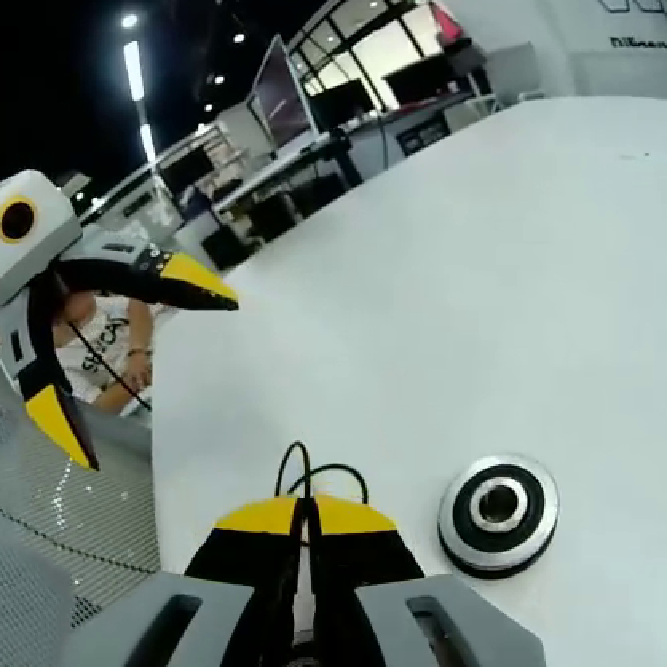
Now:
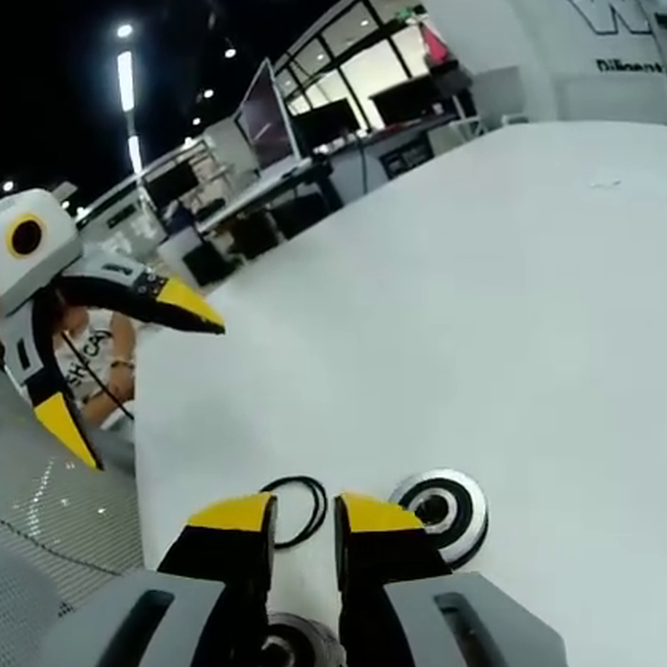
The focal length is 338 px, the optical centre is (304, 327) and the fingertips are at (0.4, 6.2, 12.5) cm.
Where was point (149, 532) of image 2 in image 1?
[164, 529]
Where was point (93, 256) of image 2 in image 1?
[92, 237]
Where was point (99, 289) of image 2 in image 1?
[101, 271]
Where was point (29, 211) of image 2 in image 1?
[19, 192]
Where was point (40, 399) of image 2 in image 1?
[31, 393]
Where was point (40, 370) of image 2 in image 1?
[33, 362]
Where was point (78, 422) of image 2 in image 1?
[71, 416]
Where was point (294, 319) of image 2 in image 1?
[316, 298]
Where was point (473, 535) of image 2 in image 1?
[544, 533]
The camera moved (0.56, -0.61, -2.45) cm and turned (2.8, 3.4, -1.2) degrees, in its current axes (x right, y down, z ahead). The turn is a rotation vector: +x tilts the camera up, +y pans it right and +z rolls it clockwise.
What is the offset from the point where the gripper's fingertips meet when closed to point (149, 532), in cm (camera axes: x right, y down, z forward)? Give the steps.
In image 1: (164, 529)
Lens distortion: too large to triangulate
Depth by eye ≈ 18.3 cm
Right of the camera ≈ -10.6 cm
Down from the camera ≈ 14.0 cm
From the fingertips = (right, down, depth) − fingertips = (-10.6, 14.0, 18.3) − (0.4, 6.2, 12.5) = (-11.0, 7.8, 5.8) cm
Would the fingertips close on that exact spot? no
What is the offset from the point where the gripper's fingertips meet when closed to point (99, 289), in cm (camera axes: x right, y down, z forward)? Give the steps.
In image 1: (101, 271)
Lens distortion: too large to triangulate
Depth by eye ≈ 19.7 cm
Right of the camera ≈ -13.8 cm
Down from the camera ≈ -2.6 cm
From the fingertips = (right, down, depth) − fingertips = (-13.8, -2.6, 19.7) − (0.4, 6.2, 12.5) = (-14.2, -8.8, 7.2) cm
Would the fingertips close on that exact spot? no
